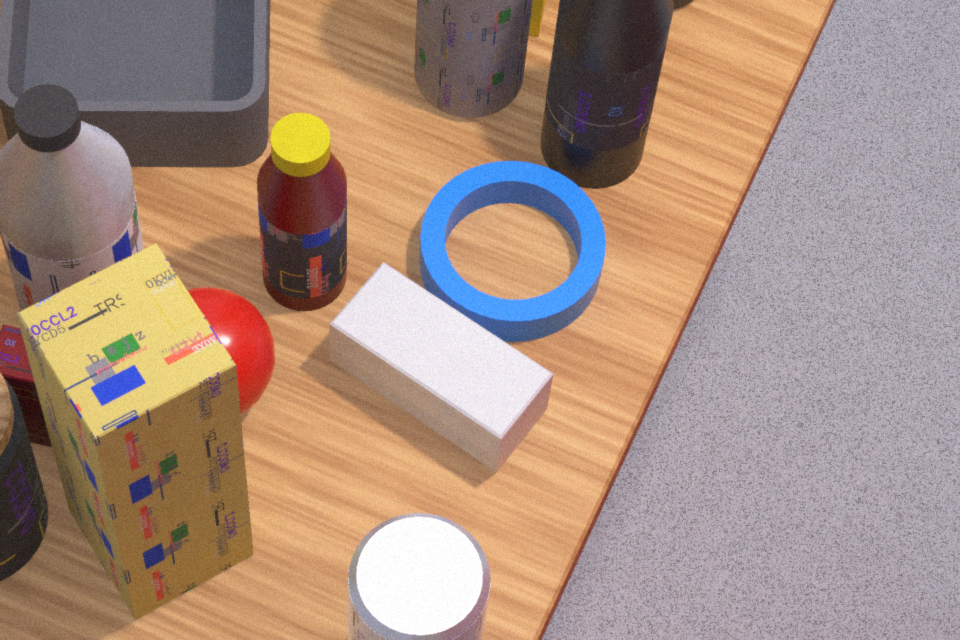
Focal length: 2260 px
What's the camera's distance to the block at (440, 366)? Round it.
119 centimeters
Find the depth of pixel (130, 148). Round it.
127 centimeters
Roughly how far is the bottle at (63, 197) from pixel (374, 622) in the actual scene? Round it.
25 centimeters
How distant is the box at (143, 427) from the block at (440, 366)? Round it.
24 centimeters
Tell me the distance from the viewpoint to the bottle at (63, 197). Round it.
109 centimeters
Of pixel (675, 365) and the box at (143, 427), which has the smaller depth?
the box at (143, 427)
